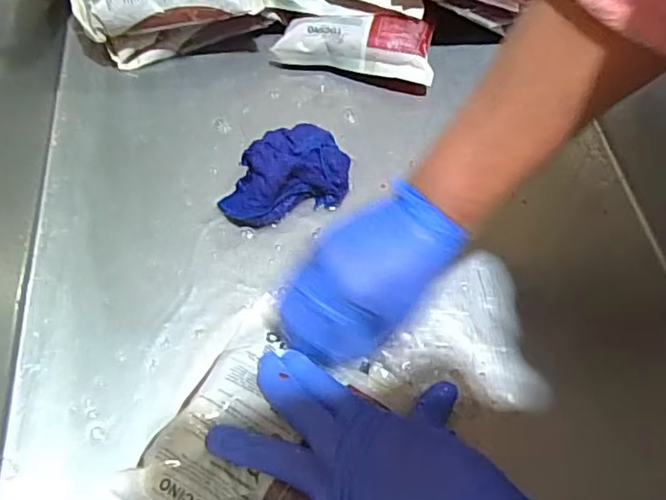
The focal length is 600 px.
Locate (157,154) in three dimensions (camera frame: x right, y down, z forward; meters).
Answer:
(-0.145, -0.079, 0.492)

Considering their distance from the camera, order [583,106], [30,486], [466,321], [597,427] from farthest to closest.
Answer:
[597,427] > [466,321] > [30,486] > [583,106]

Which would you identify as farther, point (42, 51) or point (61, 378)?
point (42, 51)

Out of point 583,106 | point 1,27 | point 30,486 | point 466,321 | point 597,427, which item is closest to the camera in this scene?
point 583,106

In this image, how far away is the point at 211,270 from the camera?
43.8 cm

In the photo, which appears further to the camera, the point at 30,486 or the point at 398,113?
the point at 398,113

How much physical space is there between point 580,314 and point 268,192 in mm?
350

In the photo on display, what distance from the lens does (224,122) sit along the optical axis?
0.507m

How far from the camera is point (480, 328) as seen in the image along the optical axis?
41.8 cm

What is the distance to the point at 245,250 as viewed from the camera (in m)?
0.446

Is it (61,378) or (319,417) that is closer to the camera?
(319,417)

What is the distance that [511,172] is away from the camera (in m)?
0.328

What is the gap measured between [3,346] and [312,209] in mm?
391

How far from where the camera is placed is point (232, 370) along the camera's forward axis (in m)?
0.373

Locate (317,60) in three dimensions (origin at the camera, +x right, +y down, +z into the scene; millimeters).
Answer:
(-14, -171, 538)

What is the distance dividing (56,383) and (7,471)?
0.185 feet

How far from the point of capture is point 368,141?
50.6cm

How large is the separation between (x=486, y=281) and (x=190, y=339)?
21.6 cm

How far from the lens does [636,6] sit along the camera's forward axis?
267mm

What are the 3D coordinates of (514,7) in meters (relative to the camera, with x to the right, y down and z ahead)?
(0.162, -0.216, 0.531)

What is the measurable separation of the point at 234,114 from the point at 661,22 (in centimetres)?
34.2

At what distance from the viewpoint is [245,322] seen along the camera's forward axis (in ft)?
1.342

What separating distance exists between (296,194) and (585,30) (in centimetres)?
23.8
